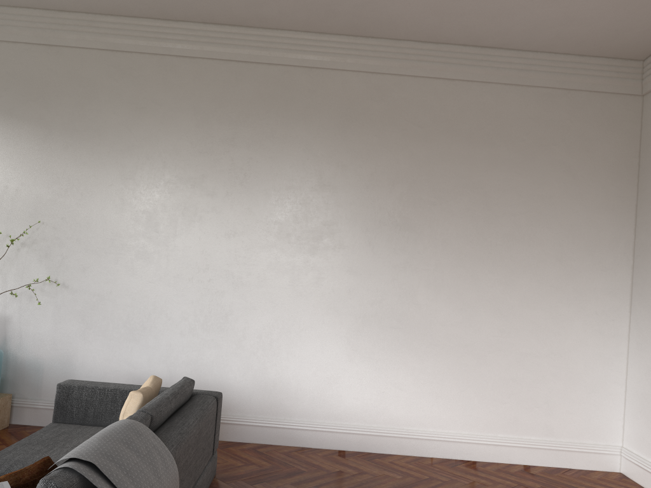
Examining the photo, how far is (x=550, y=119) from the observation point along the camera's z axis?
552 cm

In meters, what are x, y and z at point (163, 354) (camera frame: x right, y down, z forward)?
(-1.55, 0.94, 5.38)

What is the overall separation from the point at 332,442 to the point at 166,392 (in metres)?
2.20

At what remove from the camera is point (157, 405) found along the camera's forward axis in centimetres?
334

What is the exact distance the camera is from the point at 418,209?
17.9ft

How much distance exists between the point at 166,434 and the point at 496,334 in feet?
11.1

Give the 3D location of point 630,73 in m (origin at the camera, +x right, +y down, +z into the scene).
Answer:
(2.99, -1.79, 5.52)

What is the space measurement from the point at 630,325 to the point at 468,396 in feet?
5.63

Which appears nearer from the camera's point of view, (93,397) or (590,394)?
(93,397)

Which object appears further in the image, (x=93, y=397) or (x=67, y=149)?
(x=67, y=149)

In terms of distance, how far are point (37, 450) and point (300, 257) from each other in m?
2.75

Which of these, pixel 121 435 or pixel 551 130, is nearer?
pixel 121 435

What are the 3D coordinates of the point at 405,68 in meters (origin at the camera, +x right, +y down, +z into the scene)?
(0.79, -1.83, 5.50)

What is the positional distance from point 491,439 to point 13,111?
18.3ft

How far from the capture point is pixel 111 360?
5.38 meters

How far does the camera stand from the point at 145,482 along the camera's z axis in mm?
2494

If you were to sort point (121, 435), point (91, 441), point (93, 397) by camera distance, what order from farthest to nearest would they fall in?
point (93, 397), point (121, 435), point (91, 441)

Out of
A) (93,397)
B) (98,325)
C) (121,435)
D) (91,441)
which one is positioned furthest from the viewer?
(98,325)

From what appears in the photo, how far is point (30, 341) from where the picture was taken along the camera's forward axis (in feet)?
17.6

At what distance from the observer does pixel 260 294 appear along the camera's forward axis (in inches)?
213

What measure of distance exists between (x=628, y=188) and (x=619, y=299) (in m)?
1.09

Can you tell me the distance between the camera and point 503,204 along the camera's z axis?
5.48 metres

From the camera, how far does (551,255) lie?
17.9 feet
